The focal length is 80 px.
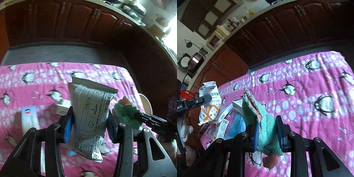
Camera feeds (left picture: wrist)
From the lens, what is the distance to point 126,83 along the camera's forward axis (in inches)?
15.39

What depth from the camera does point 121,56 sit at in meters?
1.507

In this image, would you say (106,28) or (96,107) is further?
(106,28)

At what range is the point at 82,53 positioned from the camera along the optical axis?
1178 millimetres

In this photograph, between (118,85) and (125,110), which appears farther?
(118,85)

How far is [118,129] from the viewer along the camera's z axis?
0.073 m

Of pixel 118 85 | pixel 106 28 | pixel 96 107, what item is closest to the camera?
pixel 96 107

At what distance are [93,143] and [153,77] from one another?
51.03 inches

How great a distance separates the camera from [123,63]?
1415 mm

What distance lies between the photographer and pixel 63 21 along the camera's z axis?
0.763 meters

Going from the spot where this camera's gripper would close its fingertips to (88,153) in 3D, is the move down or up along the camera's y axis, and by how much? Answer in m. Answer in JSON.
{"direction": "down", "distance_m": 0.048}

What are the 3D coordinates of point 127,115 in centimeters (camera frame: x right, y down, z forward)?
(10.0, 7.1, 19.2)

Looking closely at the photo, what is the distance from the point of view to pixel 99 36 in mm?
1113

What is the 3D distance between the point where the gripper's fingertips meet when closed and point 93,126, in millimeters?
39

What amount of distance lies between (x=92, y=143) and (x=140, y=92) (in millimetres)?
1411

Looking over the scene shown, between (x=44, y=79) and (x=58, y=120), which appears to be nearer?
(x=58, y=120)

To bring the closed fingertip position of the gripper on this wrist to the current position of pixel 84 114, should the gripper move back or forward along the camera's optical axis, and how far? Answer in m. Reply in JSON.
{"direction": "back", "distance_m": 0.035}

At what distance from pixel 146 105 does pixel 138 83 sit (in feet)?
2.665

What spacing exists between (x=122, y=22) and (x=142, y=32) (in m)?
0.380

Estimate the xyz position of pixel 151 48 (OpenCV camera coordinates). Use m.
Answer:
(0.941, -0.601, 0.884)

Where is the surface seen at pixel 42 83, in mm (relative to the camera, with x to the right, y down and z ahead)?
(-156, -19, 258)

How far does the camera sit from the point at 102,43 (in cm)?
127.1

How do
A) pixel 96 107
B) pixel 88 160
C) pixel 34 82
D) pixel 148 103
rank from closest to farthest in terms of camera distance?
pixel 96 107 → pixel 88 160 → pixel 34 82 → pixel 148 103

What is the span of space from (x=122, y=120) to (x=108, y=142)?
0.117m

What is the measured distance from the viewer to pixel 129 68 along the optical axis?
4.507 ft

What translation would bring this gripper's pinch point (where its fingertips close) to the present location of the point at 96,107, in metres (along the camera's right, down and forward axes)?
(0.008, -0.014, -0.037)

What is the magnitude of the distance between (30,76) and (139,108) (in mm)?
489
